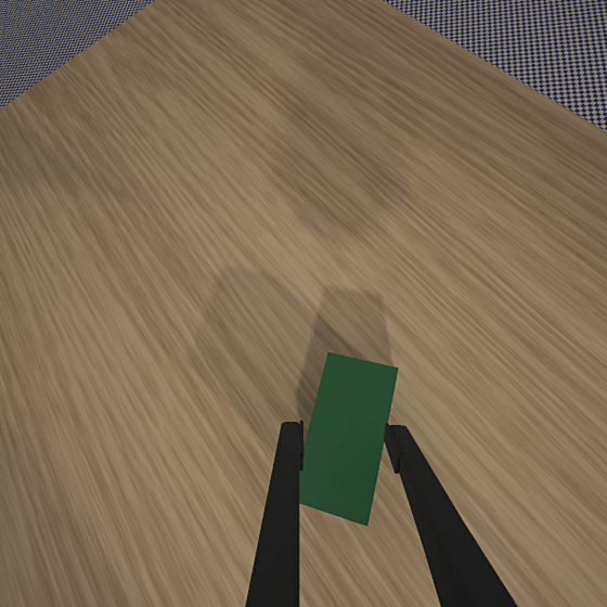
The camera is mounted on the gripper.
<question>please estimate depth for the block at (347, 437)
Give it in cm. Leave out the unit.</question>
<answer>21.4</answer>
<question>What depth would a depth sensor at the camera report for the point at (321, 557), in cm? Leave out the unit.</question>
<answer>24.8</answer>
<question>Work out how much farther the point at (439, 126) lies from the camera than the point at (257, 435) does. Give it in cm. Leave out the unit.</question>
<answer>6.3</answer>
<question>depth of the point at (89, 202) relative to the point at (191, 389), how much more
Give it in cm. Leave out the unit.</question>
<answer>9.2</answer>
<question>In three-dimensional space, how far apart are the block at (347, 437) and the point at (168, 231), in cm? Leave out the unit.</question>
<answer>25.6</answer>
